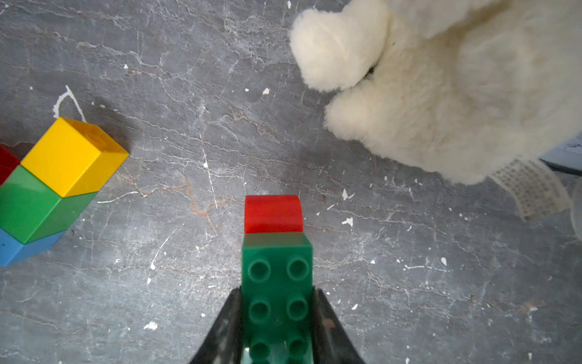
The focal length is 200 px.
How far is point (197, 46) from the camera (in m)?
0.163
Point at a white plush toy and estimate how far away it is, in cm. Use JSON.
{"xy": [467, 99], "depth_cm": 9.5}
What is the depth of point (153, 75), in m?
0.162
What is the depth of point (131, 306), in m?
0.176
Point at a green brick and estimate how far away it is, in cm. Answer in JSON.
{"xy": [277, 254], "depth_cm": 8.7}
